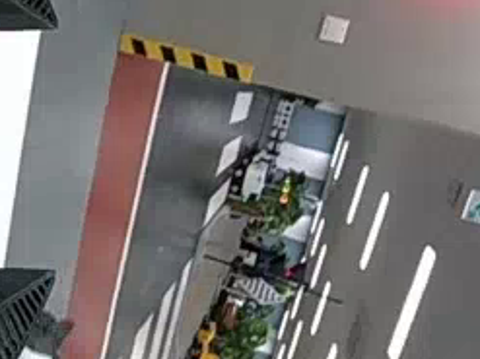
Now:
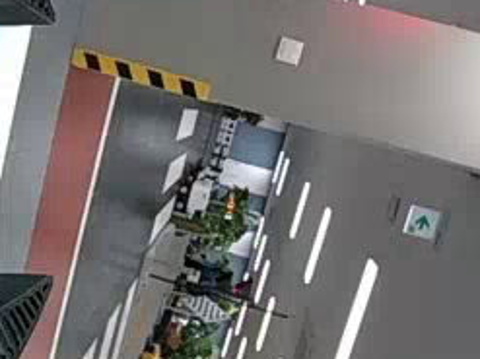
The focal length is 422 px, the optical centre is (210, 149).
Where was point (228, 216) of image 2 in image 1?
[283, 199]
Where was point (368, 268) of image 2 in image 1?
[425, 256]
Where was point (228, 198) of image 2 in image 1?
[283, 182]
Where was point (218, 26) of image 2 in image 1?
[261, 6]
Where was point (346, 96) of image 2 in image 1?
[395, 74]
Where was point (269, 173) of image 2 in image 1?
[327, 157]
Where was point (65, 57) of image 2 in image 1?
[113, 43]
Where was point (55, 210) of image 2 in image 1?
[108, 190]
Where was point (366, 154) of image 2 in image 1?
[427, 136]
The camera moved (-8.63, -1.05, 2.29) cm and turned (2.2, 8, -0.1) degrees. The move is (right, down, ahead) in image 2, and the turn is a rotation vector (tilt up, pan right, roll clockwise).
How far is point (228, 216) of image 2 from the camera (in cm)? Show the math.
Match in image 1: (283, 199)
Lens distortion: small
Corrected for the turn = (283, 199) rotated by (-2.2, -8, 0.1) degrees = (223, 215)
Shift in x = 223 - 228 = -5 px, too small to triangulate
Depth by eye ≈ 953.8 cm
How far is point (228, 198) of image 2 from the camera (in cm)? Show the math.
Match in image 1: (283, 182)
Lens distortion: small
Corrected for the turn = (283, 182) rotated by (-2.2, -8, 0.1) degrees = (223, 198)
Shift in x = 223 - 228 = -5 px, too small to triangulate
Depth by eye ≈ 1034.6 cm
